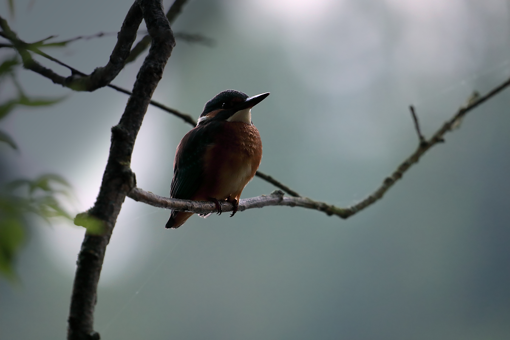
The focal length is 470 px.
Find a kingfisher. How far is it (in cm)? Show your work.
Location: (217, 154)
Edges: (177, 227), (247, 94)
Span in the image = sqrt((247 - 177)^2 + (227 - 94)^2) = 150 px
Real span: about 11.0 cm
Depth = focal length * real span / span in the image = 470 * 11.0 / 150 = 34.5 cm
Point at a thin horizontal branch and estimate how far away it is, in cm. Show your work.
Location: (230, 207)
Edges: (127, 195), (347, 212)
Span in the image = sqrt((347 - 127)^2 + (212 - 195)^2) = 221 px
Real span: about 15.0 cm
Depth = focal length * real span / span in the image = 470 * 15.0 / 221 = 31.9 cm
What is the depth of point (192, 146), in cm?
34.7
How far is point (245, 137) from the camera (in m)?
0.358
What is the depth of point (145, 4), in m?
0.216
